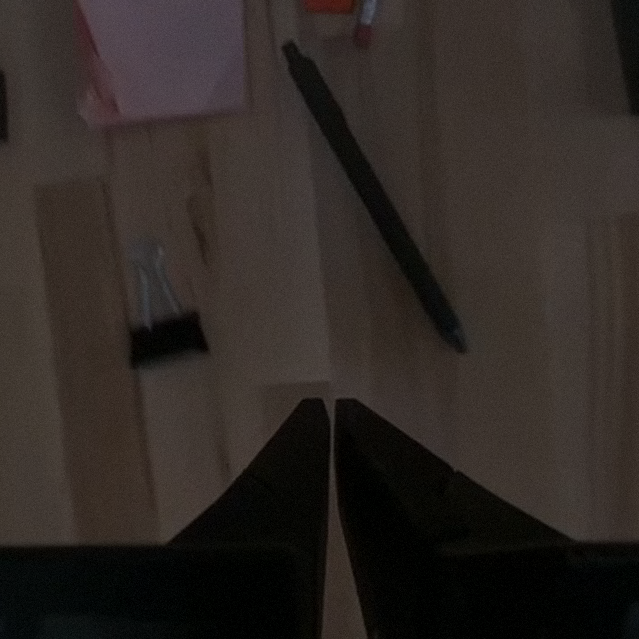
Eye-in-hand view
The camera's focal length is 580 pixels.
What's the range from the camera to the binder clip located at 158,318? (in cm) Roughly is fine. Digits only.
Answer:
26
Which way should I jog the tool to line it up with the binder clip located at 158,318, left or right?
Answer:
left
